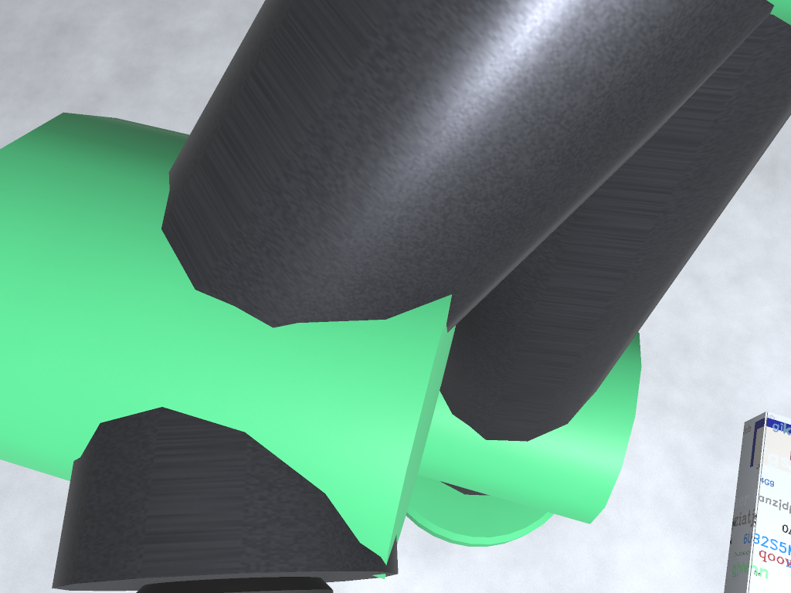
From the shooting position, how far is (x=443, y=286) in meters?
0.137

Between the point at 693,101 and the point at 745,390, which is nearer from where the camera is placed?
the point at 693,101

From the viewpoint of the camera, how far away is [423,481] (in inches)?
16.97

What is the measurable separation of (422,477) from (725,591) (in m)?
0.219

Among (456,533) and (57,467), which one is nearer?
(57,467)

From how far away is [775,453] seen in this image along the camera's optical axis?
43.8 cm

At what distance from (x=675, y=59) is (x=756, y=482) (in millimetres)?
416

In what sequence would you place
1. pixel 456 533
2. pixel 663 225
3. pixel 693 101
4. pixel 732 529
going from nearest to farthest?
1. pixel 693 101
2. pixel 663 225
3. pixel 456 533
4. pixel 732 529

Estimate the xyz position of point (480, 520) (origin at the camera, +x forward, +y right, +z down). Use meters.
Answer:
(0.420, 0.056, 0.148)

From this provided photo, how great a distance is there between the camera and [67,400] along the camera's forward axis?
14.9cm

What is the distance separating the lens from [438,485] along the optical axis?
1.410 ft

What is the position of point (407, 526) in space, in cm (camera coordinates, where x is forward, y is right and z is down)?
(45.2, 0.9, 16.3)

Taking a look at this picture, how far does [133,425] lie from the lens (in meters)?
0.144

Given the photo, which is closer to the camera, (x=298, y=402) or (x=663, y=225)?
(x=298, y=402)

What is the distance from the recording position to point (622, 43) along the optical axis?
10.2cm

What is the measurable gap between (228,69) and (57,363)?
7.7 cm

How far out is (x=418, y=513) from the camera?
1.386 feet

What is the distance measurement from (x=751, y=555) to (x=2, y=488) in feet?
1.717

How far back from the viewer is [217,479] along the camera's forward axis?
0.446ft

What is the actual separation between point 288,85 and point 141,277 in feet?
0.185

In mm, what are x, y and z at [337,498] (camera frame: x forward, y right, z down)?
(142, -13, 45)

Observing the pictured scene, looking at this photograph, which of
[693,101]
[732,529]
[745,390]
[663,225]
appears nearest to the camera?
[693,101]

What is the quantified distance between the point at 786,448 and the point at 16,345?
0.472 m
